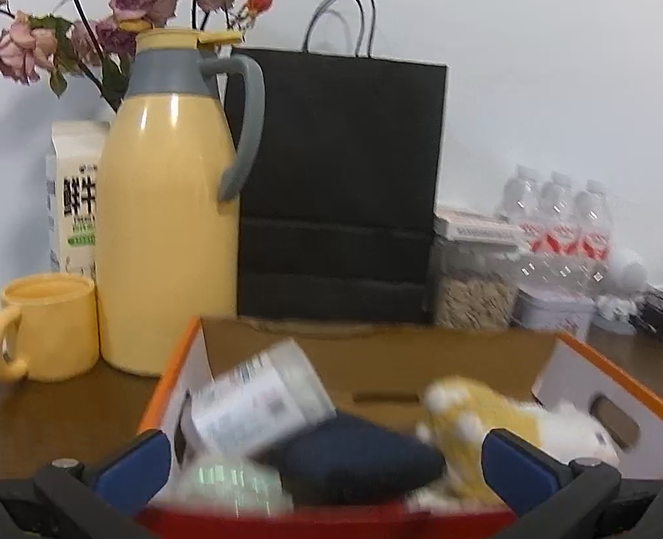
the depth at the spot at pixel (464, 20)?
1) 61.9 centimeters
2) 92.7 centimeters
1)
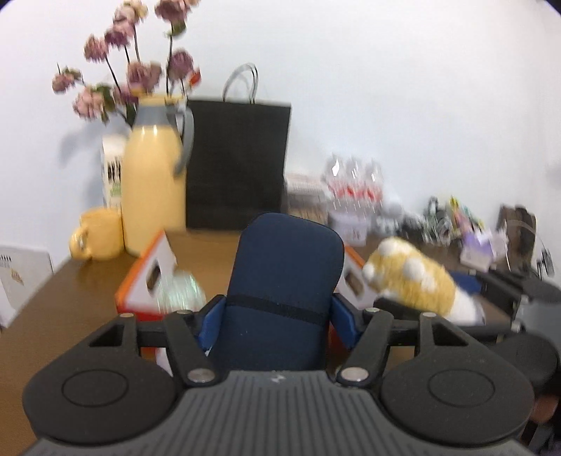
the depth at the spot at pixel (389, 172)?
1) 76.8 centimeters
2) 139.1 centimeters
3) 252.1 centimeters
1)
